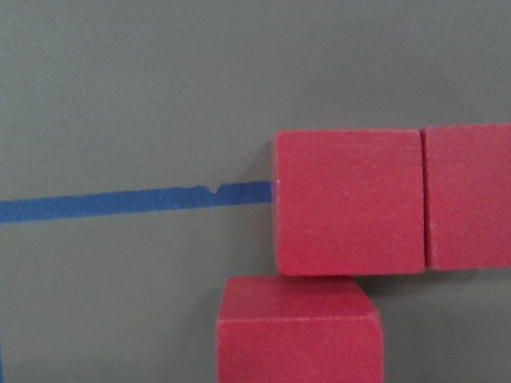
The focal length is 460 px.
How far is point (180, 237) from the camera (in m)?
0.21
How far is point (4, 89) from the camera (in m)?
0.21
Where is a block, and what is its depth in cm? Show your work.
Location: (296, 336)
Edge pixels: (217, 336), (381, 336)
Span in the image = 381 - 217 = 164 px
Real span ~ 4.8 cm
Depth = focal length * real span / span in the image = 460 * 4.8 / 164 = 13.5 cm
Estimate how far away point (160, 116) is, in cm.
20.8
